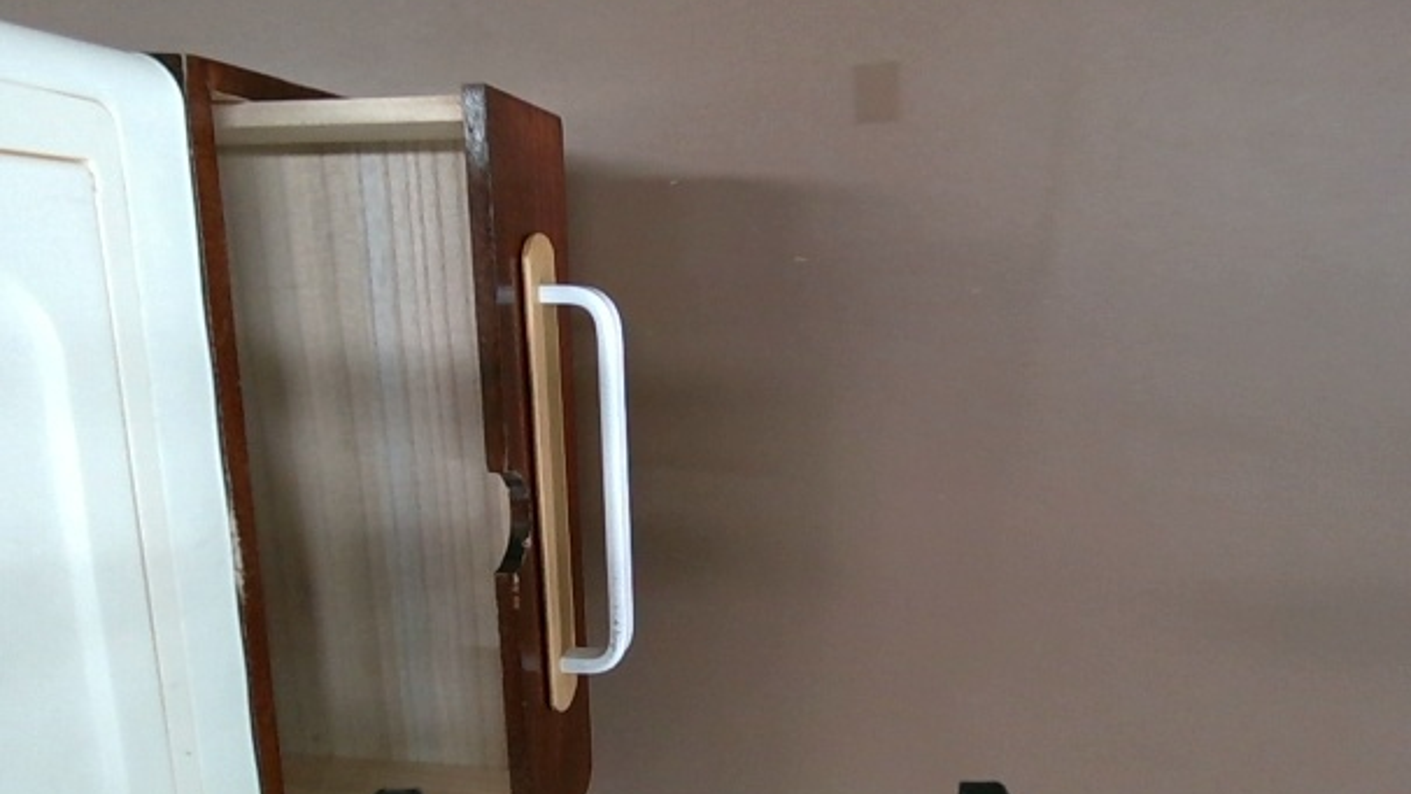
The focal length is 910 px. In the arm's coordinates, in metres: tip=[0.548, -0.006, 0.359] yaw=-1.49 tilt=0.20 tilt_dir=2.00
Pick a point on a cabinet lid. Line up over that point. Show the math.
Cabinet lid: pixel (108, 478)
Going straight down, the gripper lands at: (848, 410)
Gap right in the picture ≈ -0.227 m
Gap up in the picture ≈ 0.018 m (measured in the arm's xy plane; from this camera angle, the point appears below the landing spot)
Picture right, in the arm's axes = (cos(yaw), sin(yaw)) = (cos(-1.49), sin(-1.49)) = (0.081, -0.997)
Picture up, in the arm's axes = (-sin(yaw), cos(yaw)) = (0.997, 0.081)
Move = gap right · picture right + gap up · picture up = -0.227 · (0.081, -0.997) + 0.018 · (0.997, 0.081) = (0.000, 0.228) m
Goal = tip + move = (0.548, -0.006) + (0.000, 0.228) = (0.548, 0.222) m
Distance to move = √(0.000² + 0.228²) = 0.228 m
Lined up to begin with (within 0.02 m)? 0.228 ≥ 0.02, so no
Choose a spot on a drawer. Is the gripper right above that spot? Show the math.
Drawer: pixel (371, 478)
Going straight down, the gripper lands at: (848, 410)
Gap right in the picture ≈ -0.208 m
Gap up in the picture ≈ -0.010 m
Picture right, in the arm's axes = (cos(yaw), sin(yaw)) = (cos(-1.49), sin(-1.49)) = (0.081, -0.997)
Picture up, in the arm's axes = (-sin(yaw), cos(yaw)) = (0.997, 0.081)
Move = gap right · picture right + gap up · picture up = -0.208 · (0.081, -0.997) + (-0.010) · (0.997, 0.081) = (-0.027, 0.207) m
Goal = tip + move = (0.548, -0.006) + (-0.027, 0.207) = (0.521, 0.201) m
Distance to move = √((-0.027)² + 0.207²) = 0.209 m
Lined up (within 0.02 m)? 0.209 ≥ 0.02, so no
